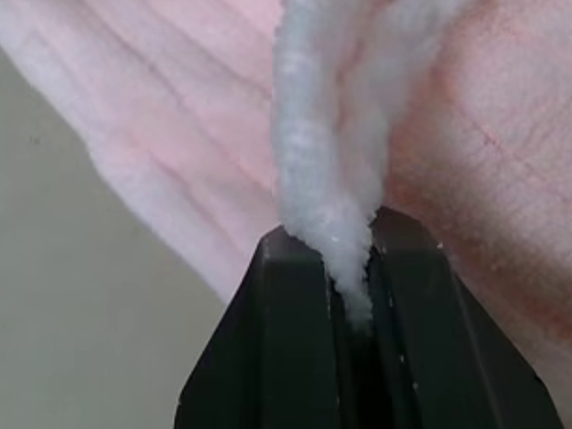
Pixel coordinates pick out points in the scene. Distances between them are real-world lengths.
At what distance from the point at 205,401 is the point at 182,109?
0.223 ft

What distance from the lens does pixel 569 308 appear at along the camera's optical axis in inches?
3.57

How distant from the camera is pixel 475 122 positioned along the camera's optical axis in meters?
0.101

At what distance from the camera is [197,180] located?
116 millimetres

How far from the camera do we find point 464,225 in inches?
3.81

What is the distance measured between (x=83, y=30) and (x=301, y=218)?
0.289ft

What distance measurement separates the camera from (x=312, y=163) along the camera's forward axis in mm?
88

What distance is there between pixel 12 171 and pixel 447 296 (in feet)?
0.414

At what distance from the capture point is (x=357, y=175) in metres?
0.092

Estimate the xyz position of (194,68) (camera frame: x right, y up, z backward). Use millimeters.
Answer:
(-16, 26, -129)

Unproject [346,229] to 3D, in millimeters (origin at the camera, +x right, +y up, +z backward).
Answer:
(7, -2, -81)

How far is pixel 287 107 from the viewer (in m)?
0.095

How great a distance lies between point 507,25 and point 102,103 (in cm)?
7.3

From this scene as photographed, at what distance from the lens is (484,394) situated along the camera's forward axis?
0.209ft

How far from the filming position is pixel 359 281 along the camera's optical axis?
0.076 metres

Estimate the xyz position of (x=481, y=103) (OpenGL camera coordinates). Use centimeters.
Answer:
(2.7, 1.5, -10.1)

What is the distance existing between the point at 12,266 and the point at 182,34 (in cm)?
6.3

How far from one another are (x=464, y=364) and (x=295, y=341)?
15mm
